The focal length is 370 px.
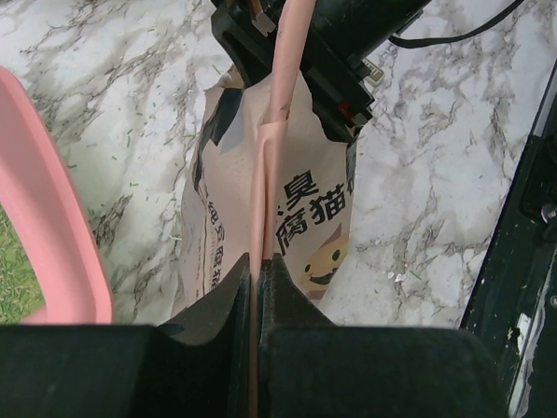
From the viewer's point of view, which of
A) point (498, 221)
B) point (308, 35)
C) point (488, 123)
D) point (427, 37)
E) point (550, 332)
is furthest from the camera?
point (427, 37)

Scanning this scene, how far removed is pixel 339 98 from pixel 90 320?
9.58 inches

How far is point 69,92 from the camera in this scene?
45.5cm

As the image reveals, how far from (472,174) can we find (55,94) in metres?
0.518

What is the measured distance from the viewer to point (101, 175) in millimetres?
416

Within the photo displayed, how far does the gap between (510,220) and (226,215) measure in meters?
0.373

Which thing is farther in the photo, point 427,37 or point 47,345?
point 427,37

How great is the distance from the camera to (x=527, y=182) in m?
0.428

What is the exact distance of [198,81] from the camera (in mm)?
466

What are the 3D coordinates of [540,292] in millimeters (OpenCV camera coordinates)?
(278, 89, 383)

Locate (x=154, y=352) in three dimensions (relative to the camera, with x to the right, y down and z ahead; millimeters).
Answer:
(-11, 13, 33)

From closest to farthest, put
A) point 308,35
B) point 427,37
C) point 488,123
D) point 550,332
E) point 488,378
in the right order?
point 488,378, point 308,35, point 550,332, point 488,123, point 427,37

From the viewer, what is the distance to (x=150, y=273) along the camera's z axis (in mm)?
379

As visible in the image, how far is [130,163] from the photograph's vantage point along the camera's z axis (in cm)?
42.3

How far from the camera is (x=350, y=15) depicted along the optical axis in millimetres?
173

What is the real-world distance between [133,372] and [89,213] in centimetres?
41.9

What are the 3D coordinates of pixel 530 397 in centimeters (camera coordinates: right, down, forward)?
(24.2, 18.2, 34.5)

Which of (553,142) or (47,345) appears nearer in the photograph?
(47,345)

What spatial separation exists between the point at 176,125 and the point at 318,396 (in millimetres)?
447

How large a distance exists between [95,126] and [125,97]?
0.170 feet

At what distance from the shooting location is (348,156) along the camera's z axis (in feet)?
0.628

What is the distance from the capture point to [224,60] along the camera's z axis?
0.479 m

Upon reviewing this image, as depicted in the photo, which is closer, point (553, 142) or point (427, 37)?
point (553, 142)
